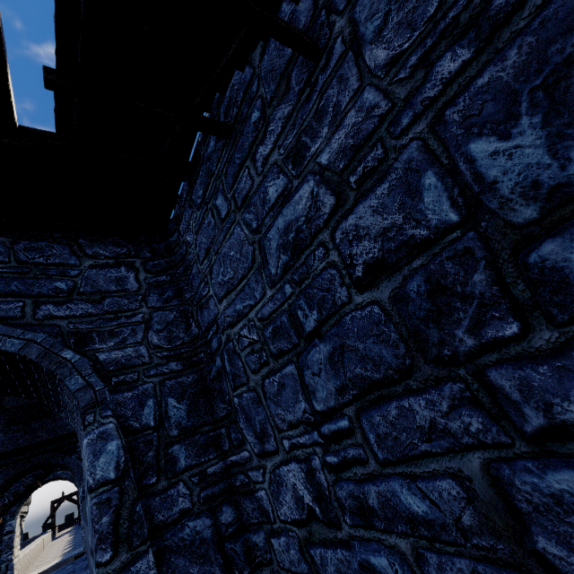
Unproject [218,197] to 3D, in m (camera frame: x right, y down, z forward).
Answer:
(-0.92, -1.19, 3.84)

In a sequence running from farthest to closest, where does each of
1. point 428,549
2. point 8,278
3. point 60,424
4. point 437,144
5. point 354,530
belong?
point 60,424
point 8,278
point 354,530
point 428,549
point 437,144

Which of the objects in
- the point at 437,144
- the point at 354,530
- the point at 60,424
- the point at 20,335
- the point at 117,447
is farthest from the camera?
the point at 60,424

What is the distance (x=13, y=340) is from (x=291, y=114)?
411cm

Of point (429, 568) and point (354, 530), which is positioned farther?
point (354, 530)

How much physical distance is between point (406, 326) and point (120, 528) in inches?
140

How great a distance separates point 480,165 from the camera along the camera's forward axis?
147 cm

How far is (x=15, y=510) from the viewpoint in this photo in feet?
50.8

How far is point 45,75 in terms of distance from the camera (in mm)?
2391

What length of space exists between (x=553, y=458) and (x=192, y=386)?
4.03 m

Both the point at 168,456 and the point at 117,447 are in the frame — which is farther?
the point at 168,456

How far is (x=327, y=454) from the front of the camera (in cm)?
249

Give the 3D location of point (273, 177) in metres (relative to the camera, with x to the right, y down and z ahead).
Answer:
(-0.13, -1.09, 2.85)

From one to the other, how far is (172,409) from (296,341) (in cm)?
246

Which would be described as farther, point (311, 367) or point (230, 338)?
point (230, 338)

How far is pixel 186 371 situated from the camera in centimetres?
437

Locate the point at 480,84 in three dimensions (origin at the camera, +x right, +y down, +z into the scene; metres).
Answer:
(0.98, -1.02, 1.45)

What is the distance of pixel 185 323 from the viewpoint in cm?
471

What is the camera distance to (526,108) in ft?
4.32

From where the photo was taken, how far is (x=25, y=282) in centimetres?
396

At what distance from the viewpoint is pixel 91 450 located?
3219mm

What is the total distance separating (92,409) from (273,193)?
3378 mm

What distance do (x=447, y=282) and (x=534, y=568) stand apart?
145 centimetres
